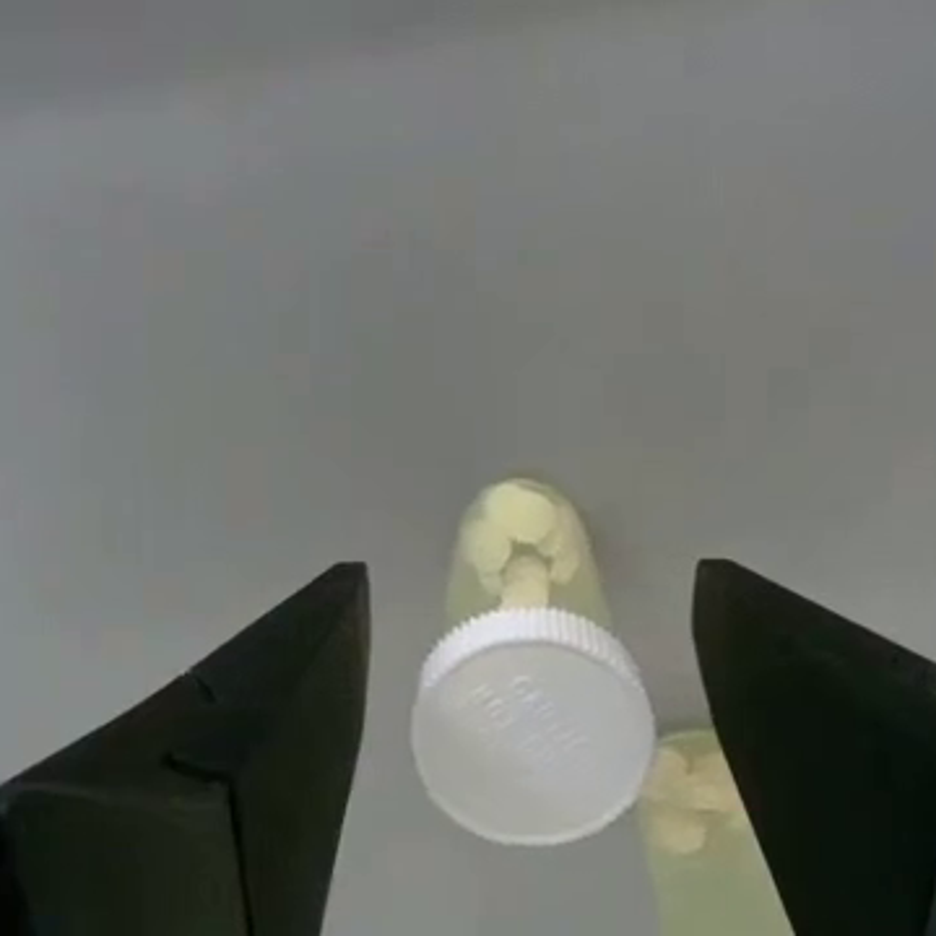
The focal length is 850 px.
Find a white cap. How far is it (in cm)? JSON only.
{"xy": [531, 713], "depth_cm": 8.4}
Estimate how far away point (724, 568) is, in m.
0.11
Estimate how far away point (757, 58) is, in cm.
12.6
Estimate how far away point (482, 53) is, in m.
0.13
